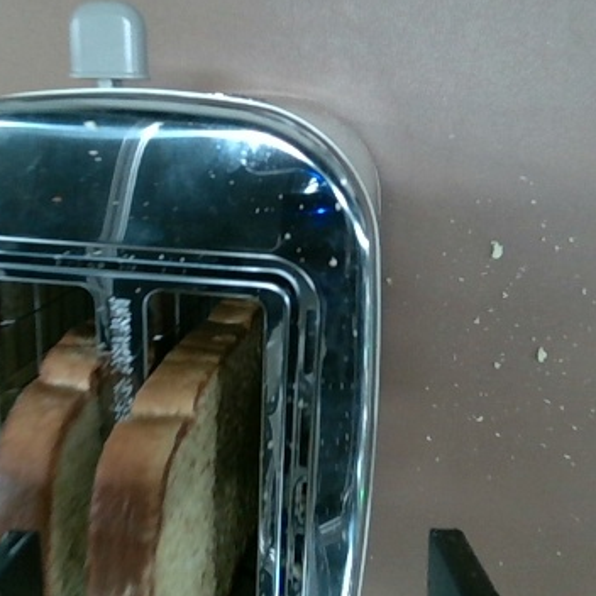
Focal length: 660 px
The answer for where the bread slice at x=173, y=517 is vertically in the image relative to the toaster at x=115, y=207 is down.
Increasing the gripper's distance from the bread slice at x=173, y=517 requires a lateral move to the right.
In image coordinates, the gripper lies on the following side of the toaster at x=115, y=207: right.
